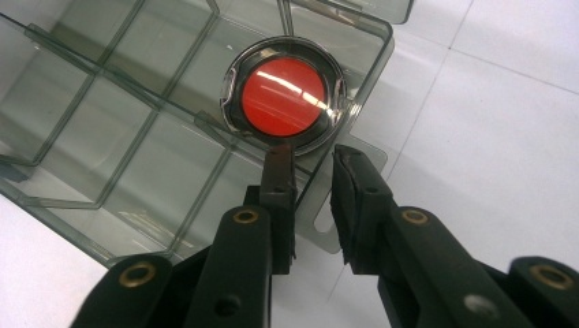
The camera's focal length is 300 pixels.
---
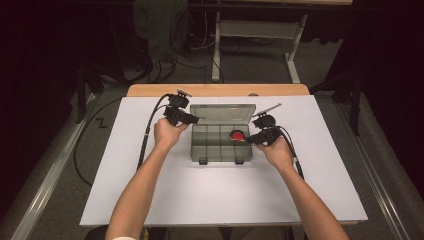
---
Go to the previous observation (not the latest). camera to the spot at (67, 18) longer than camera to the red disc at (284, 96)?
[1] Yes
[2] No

[1] Yes

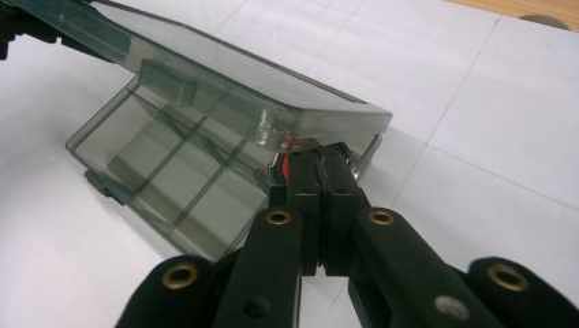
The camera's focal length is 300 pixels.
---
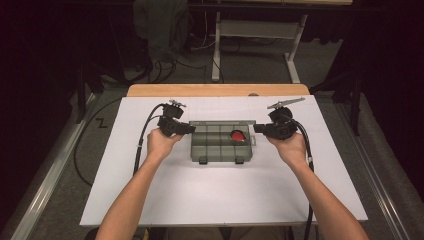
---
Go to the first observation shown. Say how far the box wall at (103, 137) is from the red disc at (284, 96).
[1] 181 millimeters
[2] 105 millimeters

[2] 105 millimeters

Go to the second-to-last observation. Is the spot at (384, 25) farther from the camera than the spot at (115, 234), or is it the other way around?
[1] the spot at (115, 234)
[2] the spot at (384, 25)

[2] the spot at (384, 25)

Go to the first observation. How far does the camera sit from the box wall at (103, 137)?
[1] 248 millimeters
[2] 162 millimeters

[2] 162 millimeters

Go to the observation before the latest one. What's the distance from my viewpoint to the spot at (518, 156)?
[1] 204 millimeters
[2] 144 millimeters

[1] 204 millimeters

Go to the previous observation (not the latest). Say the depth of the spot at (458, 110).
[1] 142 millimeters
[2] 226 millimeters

[2] 226 millimeters

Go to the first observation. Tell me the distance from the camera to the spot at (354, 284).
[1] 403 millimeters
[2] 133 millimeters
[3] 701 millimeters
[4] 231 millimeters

[2] 133 millimeters

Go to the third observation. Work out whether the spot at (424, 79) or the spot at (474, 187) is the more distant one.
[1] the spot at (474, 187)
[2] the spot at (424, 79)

[2] the spot at (424, 79)

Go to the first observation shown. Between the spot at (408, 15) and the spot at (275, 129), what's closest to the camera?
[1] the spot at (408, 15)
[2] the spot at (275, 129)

[2] the spot at (275, 129)

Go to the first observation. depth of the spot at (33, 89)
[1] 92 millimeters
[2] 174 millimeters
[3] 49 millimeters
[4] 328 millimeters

[2] 174 millimeters

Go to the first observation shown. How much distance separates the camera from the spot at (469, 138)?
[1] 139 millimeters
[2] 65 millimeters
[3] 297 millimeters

[1] 139 millimeters

